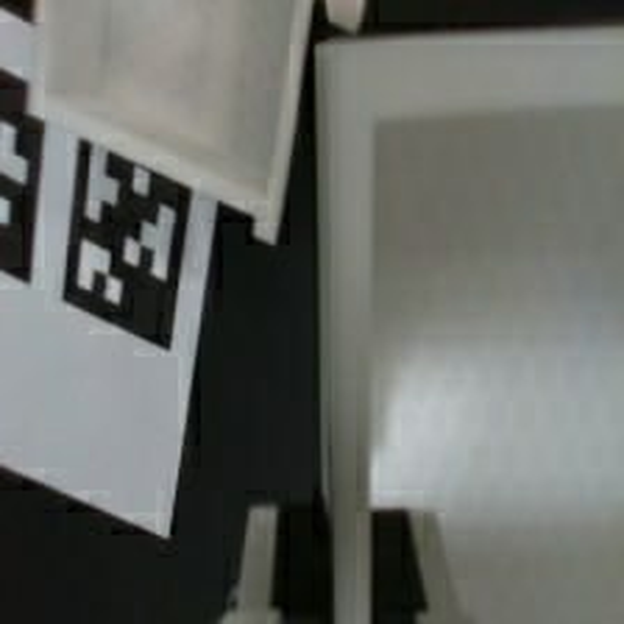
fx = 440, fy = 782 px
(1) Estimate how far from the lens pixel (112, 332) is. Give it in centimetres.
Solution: About 19.7cm
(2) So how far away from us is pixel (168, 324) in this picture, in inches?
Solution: About 7.7in
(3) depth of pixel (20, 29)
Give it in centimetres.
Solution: About 17.8cm
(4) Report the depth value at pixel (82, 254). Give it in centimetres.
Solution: About 19.2cm
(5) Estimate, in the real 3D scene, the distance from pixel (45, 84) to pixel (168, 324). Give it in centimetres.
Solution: About 7.4cm
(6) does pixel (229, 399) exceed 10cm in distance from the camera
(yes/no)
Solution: Yes
